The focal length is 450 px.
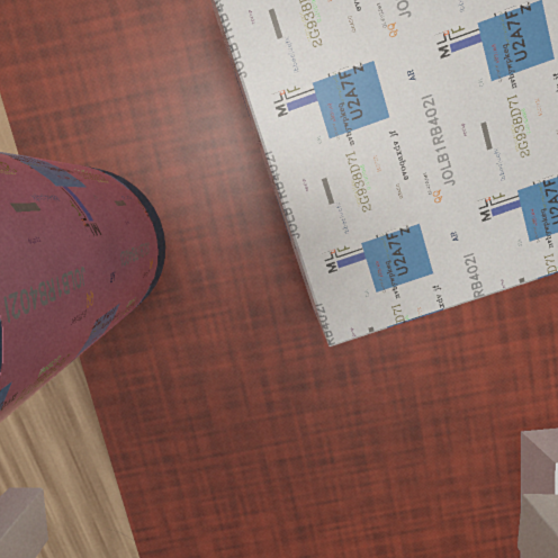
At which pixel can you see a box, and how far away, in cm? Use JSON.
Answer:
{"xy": [412, 127], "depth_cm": 14.0}

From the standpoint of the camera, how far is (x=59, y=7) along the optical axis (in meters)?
0.179

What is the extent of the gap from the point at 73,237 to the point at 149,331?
10.4 centimetres

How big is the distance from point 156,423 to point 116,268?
108 mm

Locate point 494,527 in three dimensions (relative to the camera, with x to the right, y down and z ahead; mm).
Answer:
(106, 123, 227)

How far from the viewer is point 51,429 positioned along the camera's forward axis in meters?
0.214

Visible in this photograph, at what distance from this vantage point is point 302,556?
0.745 feet

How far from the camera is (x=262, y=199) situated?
19.5 centimetres

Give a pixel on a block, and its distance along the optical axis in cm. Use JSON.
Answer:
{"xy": [549, 474], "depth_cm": 19.8}

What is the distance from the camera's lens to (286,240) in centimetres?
19.9

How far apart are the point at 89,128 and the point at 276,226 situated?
88 millimetres

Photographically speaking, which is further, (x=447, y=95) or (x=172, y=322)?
(x=172, y=322)

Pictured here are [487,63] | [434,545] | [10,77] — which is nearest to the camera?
[487,63]

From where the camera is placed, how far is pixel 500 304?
207 mm

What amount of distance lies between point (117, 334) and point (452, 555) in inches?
7.80

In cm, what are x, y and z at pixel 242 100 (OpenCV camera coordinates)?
(-1.5, -7.4, 18.8)

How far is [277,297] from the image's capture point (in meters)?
0.203

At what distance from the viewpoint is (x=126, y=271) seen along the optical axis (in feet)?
0.465

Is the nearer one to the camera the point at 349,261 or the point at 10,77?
the point at 349,261
